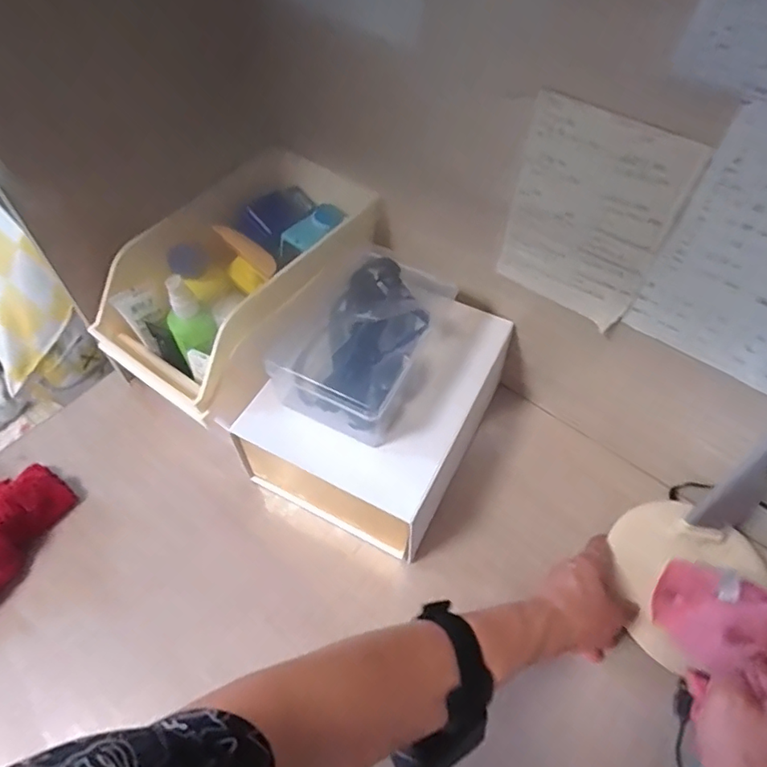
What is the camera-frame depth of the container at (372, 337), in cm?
50.5
